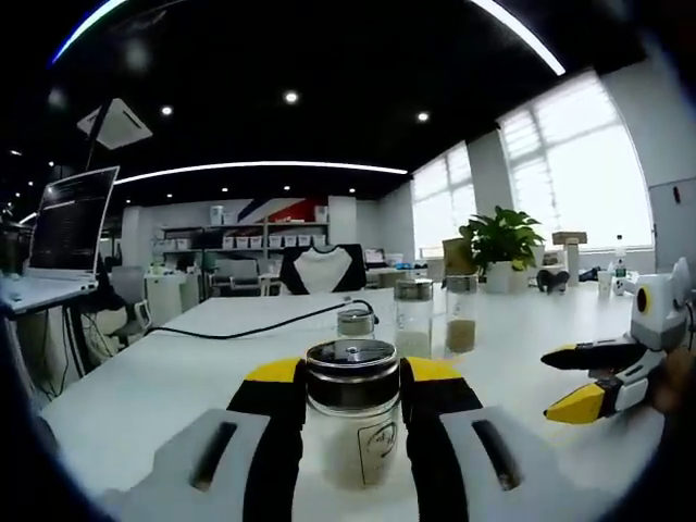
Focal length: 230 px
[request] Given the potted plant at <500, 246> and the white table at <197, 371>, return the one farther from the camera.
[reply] the potted plant
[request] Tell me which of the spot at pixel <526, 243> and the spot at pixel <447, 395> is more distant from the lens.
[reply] the spot at pixel <526, 243>
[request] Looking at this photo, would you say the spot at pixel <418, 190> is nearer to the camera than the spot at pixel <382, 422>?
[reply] nope
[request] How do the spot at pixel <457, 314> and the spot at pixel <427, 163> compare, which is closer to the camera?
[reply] the spot at pixel <457, 314>
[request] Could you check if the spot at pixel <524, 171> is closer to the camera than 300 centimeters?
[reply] yep
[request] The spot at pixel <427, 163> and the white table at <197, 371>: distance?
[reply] approximately 431.8 centimeters
